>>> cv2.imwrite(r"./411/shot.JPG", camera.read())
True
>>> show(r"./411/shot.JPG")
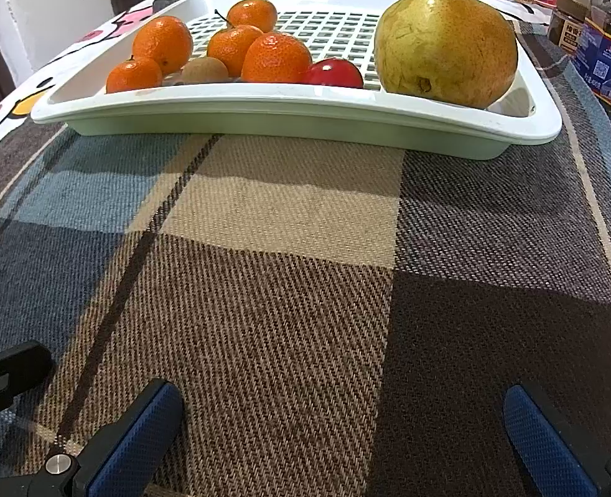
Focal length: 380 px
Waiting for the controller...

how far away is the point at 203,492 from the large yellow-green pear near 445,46 0.180 metres
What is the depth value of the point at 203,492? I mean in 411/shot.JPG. 0.090 metres
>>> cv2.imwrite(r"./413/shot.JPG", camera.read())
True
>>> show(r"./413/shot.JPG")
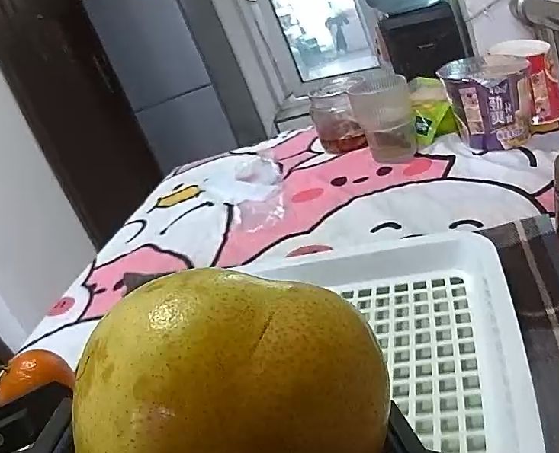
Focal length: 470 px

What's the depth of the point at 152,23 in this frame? 2.195 metres
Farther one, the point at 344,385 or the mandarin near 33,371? the mandarin near 33,371
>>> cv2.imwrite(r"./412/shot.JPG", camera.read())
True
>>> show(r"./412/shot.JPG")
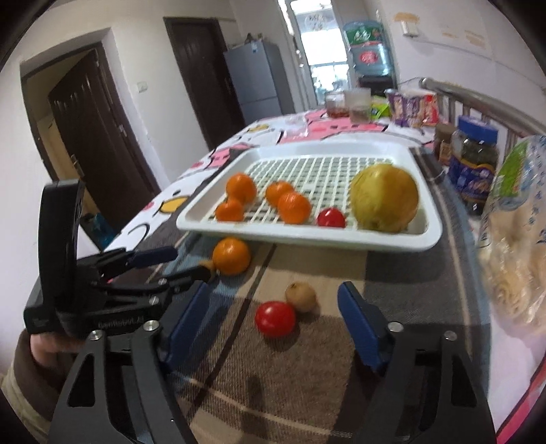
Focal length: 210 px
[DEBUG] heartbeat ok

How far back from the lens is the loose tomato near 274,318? 0.142 metres
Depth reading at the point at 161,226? 0.336 metres
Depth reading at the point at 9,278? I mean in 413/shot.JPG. 1.604 metres
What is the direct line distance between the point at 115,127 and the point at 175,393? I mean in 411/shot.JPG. 0.174 metres
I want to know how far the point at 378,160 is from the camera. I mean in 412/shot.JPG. 0.310 metres
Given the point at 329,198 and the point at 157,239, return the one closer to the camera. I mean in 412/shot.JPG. the point at 329,198
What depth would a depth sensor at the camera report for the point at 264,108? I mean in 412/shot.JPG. 2.146 metres
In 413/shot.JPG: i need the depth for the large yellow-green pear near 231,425 0.070 metres
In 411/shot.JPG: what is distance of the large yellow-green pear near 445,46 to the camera 0.134 metres
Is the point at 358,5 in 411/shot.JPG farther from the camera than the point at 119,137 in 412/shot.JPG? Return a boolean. false
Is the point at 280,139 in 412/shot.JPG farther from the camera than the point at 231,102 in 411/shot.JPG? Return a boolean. true
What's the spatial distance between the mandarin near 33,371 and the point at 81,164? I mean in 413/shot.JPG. 2.152 metres
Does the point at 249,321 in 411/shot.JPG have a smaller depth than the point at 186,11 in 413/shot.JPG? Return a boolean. true
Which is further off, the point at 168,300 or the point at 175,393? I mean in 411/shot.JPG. the point at 168,300
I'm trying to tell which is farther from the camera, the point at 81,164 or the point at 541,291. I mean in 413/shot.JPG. the point at 81,164
